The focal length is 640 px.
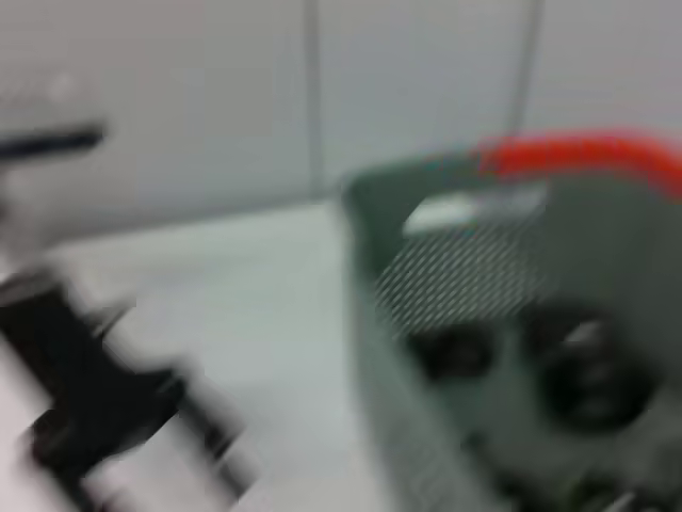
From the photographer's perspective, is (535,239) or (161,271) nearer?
(535,239)

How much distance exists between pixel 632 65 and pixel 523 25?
125 millimetres

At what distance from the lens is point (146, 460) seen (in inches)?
18.69

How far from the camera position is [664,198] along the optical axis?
1.503 feet

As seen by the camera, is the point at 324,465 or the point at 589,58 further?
the point at 589,58

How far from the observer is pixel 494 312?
54.5cm

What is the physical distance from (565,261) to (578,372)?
0.293 ft

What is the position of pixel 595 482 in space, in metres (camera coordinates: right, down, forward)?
(0.175, 0.157, 0.460)

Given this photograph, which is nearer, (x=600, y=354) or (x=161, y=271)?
(x=600, y=354)

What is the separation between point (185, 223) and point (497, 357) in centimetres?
37.5

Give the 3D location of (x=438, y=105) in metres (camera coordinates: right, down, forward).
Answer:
(0.101, -0.172, 0.720)

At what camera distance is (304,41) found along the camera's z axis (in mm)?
634

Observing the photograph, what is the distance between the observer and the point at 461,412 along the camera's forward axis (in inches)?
20.12

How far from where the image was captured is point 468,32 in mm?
677

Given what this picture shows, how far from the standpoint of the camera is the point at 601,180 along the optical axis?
48.5cm

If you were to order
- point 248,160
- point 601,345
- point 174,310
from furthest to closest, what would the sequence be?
point 248,160 → point 174,310 → point 601,345

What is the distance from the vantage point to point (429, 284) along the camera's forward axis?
505 millimetres

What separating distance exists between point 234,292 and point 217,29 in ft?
0.813

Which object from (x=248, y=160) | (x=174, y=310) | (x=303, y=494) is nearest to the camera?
(x=303, y=494)

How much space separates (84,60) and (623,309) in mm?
511

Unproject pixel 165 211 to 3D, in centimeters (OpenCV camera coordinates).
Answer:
(-19.9, -5.2, 71.0)

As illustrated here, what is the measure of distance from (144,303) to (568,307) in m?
0.386

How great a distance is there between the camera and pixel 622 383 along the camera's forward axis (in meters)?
0.497
